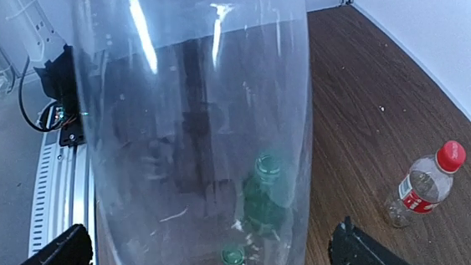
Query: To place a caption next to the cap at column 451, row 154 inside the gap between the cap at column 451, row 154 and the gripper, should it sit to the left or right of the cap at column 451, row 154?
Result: left
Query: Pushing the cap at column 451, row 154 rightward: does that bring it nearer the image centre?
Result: no
